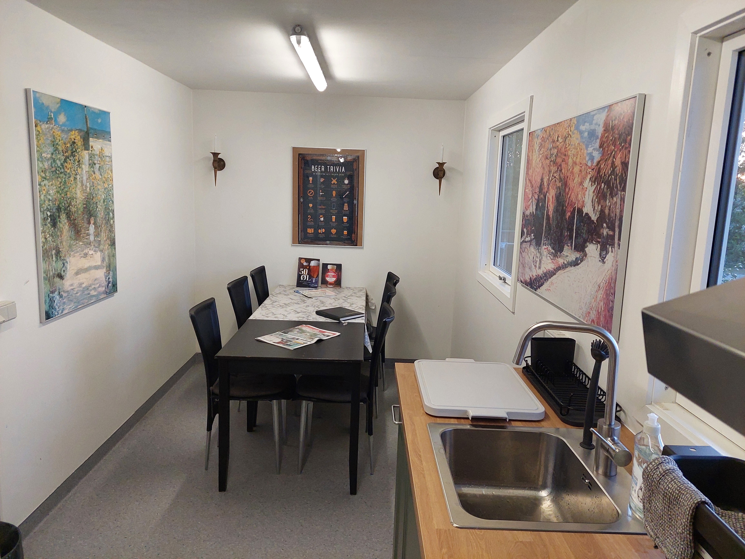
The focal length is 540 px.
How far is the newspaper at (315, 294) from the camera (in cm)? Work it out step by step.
Opposite edges: (298, 293), (335, 293)
Actual span ≈ 28.8 cm
Span in the image = 335 - 298 = 37 px
Depth = focal length × actual span / span in the image = 540 × 28.8 / 37 = 420.3 cm
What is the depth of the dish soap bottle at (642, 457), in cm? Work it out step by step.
Opposite edges: (651, 413), (642, 520)
Actual span ≈ 22.5 cm
Span in the image = √((651 - 642)² + (520 - 413)²) = 107 px
Depth = focal length × actual span / span in the image = 540 × 22.5 / 107 = 113.6 cm
